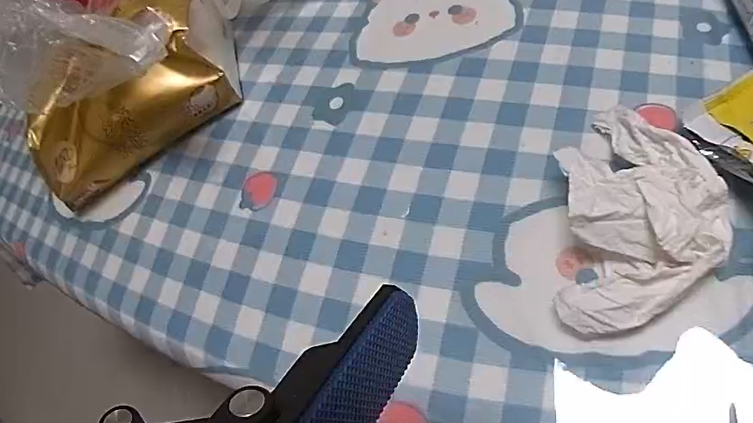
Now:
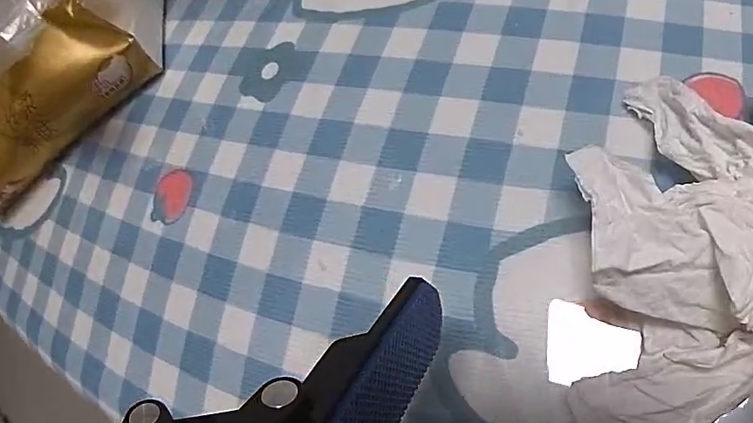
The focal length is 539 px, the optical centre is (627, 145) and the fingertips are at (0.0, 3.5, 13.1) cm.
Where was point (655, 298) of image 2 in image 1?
[610, 237]
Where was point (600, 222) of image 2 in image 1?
[574, 188]
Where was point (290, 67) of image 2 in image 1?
[352, 101]
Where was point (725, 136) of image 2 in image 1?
[656, 140]
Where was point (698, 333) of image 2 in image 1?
[639, 263]
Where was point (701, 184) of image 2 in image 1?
[639, 168]
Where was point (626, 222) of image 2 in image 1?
[591, 189]
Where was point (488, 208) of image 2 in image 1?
[501, 191]
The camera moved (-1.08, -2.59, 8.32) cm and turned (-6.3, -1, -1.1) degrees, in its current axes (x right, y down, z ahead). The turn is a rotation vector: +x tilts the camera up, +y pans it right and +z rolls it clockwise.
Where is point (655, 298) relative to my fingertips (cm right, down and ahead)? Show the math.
In image 1: (610, 237)
Lens distortion: small
Corrected for the turn = (610, 237) rotated by (6.3, 1, 1.1) degrees = (618, 177)
Disparity in y = 177 − 298 = -121 px
Pixels from centre = 177 − 145 = 32 px
Depth = (focal length × move down − pixels from centre × move ahead) / disparity = (539 × (-2.59) − 32 × 8.32) / (-121) = (-1396.01 − 266.24) / (-121) = -1662.25 / (-121) = 13.7 cm
Right of the camera = (x − centre x) × depth / focal length = (655 − 627) × 13.7 / 539 = 0.7 cm
Down from the camera = (y − centre y) × depth / focal length = (298 − 145) × 13.7 / 539 = 3.9 cm
Offset = (right, down, depth) − fingertips = (0.7, 3.9, 13.7) − (0.0, 3.5, 13.1) = (0.7, 0.4, 0.6) cm
Between the fingers? maybe
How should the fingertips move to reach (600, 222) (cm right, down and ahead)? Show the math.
In image 1: (574, 188)
Lens distortion: small
Corrected for the turn = (574, 188) rotated by (6.3, 1, 1.1) degrees = (583, 128)
Disparity in y = 128 − 222 = -94 px
Pixels from centre = 128 − 145 = -17 px
Depth = (focal length × move down − pixels from centre × move ahead) / disparity = (539 × (-2.59) − (-17) × 8.32) / (-94) = (-1396.01 − (-141.44)) / (-94) = -1254.57 / (-94) = 13.3 cm
Right of the camera = (x − centre x) × depth / focal length = (600 − 627) × 13.3 / 539 = -0.7 cm
Down from the camera = (y − centre y) × depth / focal length = (222 − 145) × 13.3 / 539 = 1.9 cm
Offset = (right, down, depth) − fingertips = (-0.7, 1.9, 13.3) − (0.0, 3.5, 13.1) = (-0.7, -1.6, 0.2) cm
Between the fingers? maybe
